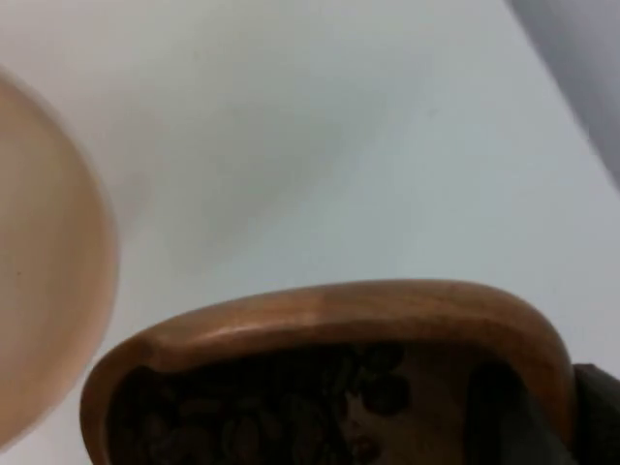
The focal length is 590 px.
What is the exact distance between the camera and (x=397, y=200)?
1.313ft

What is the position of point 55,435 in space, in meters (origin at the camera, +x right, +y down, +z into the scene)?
(-0.131, 0.096, 0.308)

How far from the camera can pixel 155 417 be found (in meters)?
0.122

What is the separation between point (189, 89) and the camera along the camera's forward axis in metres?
0.343

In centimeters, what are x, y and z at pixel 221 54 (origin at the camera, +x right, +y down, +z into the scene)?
(-5.2, -11.5, 35.1)

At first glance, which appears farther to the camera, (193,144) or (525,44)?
(525,44)

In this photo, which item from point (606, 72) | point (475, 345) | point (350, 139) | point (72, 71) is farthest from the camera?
point (606, 72)

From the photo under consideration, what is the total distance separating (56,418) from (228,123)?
187mm

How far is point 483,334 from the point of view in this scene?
104mm

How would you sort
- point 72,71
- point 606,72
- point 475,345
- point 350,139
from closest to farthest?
1. point 475,345
2. point 72,71
3. point 350,139
4. point 606,72

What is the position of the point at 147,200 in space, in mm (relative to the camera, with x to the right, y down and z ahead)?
(-90, -28, 332)

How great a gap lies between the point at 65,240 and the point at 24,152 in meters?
0.048

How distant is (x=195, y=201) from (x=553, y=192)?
0.922 feet

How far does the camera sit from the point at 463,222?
16.66 inches

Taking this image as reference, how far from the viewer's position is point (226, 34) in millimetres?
353

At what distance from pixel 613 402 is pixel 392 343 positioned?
3.8cm

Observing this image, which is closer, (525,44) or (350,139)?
(350,139)

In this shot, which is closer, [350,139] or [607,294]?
[350,139]

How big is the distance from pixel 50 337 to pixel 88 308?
0.025m

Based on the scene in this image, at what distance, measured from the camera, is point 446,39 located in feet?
1.377

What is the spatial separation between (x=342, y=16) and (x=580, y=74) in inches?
8.87

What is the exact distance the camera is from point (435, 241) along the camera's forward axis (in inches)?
16.24

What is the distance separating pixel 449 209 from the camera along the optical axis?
1.372 ft
